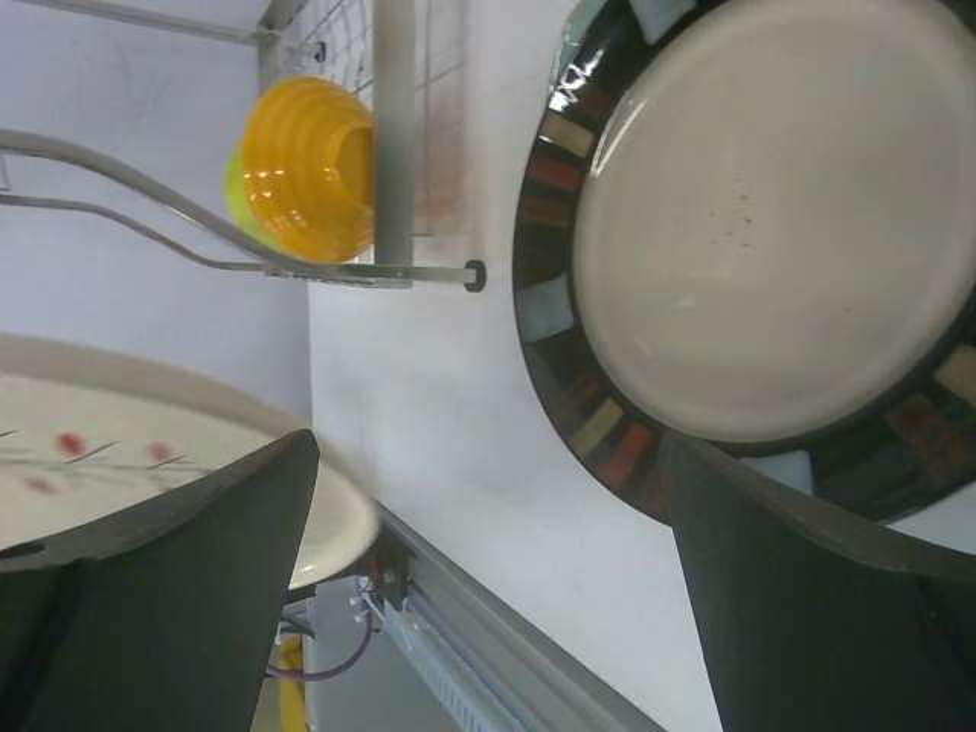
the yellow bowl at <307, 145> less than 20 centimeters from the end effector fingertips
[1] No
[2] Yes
[1] No

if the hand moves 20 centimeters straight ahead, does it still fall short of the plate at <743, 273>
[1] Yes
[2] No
[2] No

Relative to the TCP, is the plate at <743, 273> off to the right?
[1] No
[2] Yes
[2] Yes

